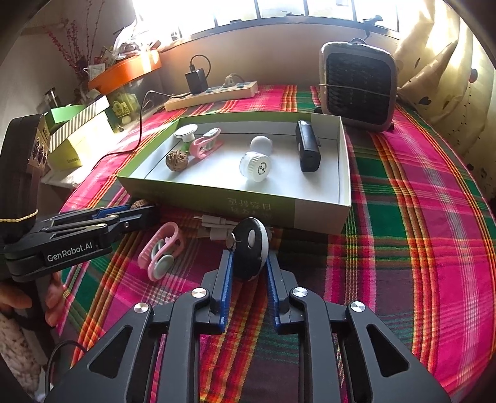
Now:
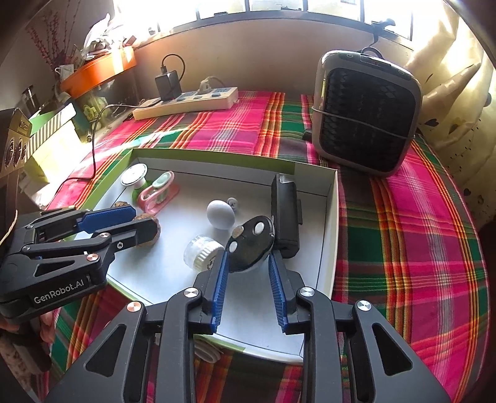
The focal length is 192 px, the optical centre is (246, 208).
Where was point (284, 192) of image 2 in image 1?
[305, 130]
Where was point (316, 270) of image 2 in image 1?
[336, 178]
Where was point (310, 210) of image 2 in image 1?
[325, 147]
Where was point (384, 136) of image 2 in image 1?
[373, 96]
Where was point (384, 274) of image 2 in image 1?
[390, 185]
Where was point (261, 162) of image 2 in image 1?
[286, 116]
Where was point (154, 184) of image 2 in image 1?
[205, 135]
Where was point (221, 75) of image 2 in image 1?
[241, 73]
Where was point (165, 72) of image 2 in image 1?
[194, 70]
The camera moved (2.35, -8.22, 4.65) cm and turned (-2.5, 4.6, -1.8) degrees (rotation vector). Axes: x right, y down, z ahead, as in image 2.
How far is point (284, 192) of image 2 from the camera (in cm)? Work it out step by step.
Same point in image 1: (305, 130)
Lens distortion: too large to triangulate
Depth by eye ≈ 14.8 cm
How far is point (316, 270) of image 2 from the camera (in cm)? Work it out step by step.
Same point in image 1: (336, 178)
Lens distortion: too large to triangulate
Depth by eye ≈ 13.3 cm
